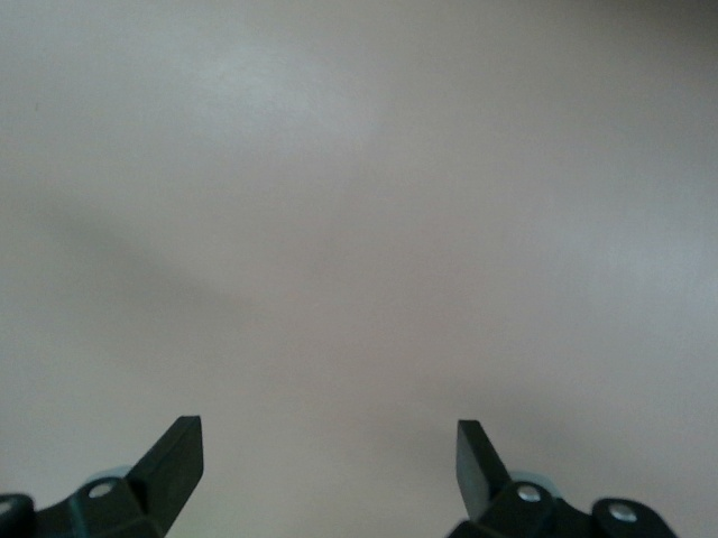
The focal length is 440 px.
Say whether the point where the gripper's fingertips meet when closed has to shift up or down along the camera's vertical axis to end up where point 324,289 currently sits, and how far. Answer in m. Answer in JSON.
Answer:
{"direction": "up", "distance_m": 0.038}

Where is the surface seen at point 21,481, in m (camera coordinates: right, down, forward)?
(-0.438, 0.272, 0.556)

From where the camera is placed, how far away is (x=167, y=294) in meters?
0.515

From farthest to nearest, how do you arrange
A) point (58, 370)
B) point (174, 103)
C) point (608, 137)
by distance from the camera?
point (58, 370) > point (174, 103) > point (608, 137)

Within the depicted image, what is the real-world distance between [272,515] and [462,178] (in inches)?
18.07

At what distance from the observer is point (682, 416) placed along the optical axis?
0.471 m

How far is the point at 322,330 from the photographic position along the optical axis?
0.501 meters

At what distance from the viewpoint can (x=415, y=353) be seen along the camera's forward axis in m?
0.493

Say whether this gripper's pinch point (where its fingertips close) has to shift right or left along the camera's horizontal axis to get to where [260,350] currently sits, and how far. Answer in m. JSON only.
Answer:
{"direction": "left", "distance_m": 0.108}

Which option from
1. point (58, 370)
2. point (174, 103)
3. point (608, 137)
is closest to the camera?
point (608, 137)

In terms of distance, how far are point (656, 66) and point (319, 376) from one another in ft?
1.611

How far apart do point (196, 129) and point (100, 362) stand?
0.309m

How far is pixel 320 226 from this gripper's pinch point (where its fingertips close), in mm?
347

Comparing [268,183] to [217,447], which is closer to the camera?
[268,183]

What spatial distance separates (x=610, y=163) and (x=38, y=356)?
710mm

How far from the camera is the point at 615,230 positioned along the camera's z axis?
0.462m

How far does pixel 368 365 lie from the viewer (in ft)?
1.639

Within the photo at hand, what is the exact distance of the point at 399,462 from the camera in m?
0.505

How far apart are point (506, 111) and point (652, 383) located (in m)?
0.337

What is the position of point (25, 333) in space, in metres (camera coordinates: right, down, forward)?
(-0.421, 0.079, 0.538)

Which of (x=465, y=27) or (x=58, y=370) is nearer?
(x=465, y=27)

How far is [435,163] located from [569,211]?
0.500 feet

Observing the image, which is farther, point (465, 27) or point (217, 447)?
point (217, 447)

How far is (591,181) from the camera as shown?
0.460 metres

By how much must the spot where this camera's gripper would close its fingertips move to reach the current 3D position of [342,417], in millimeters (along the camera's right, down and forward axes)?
(-12, 112, 344)

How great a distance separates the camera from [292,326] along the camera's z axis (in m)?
0.504

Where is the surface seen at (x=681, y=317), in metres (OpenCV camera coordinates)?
(0.344, 0.051, 0.463)
